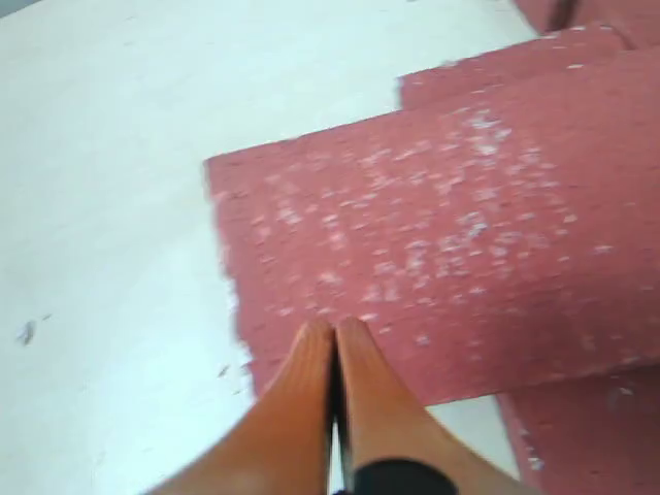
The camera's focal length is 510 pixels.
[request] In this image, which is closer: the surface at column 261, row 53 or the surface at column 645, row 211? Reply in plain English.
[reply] Between the surface at column 261, row 53 and the surface at column 645, row 211, the one more in the foreground is the surface at column 645, row 211.
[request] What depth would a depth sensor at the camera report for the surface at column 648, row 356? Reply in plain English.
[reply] The estimated depth of the surface at column 648, row 356 from the camera is 0.180 meters.
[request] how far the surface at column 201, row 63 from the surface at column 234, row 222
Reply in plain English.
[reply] From the surface at column 201, row 63 to the surface at column 234, row 222 it is 0.191 meters.
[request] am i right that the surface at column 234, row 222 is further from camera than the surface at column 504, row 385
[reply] yes
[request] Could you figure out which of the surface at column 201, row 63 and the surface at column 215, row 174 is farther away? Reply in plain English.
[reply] Comparing the surface at column 201, row 63 with the surface at column 215, row 174, the object at greater depth is the surface at column 201, row 63.
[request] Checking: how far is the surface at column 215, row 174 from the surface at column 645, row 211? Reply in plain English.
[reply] The estimated distance from the surface at column 645, row 211 to the surface at column 215, row 174 is 0.174 meters.
